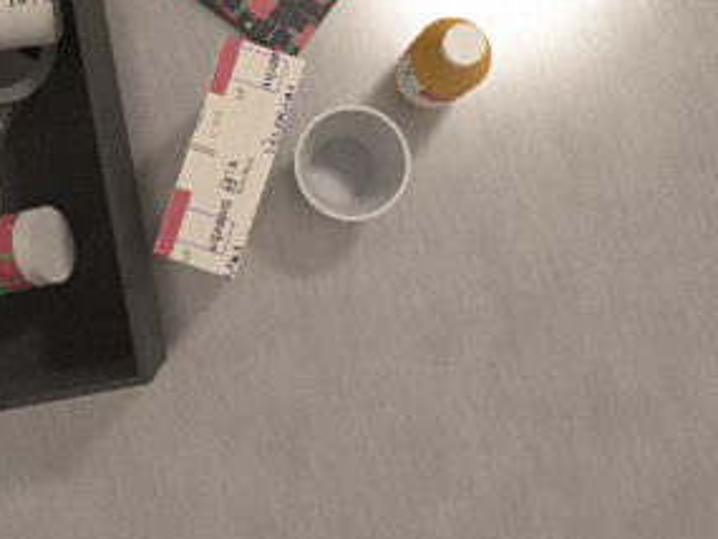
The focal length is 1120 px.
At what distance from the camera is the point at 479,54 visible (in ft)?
2.68

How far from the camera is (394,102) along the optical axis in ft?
3.21

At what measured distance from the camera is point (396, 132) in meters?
0.88

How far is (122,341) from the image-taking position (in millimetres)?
960

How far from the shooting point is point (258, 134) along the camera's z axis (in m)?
0.75

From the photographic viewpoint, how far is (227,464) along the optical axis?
97.5cm
